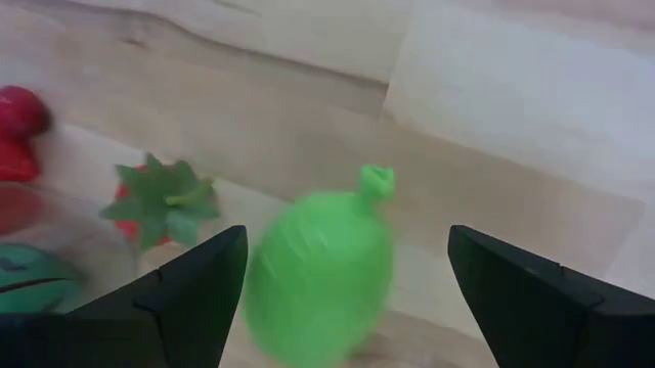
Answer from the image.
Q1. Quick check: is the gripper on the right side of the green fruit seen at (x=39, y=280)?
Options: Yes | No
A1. Yes

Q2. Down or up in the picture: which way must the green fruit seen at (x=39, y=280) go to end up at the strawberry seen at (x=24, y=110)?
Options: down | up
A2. up

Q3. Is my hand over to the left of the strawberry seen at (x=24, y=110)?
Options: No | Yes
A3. No

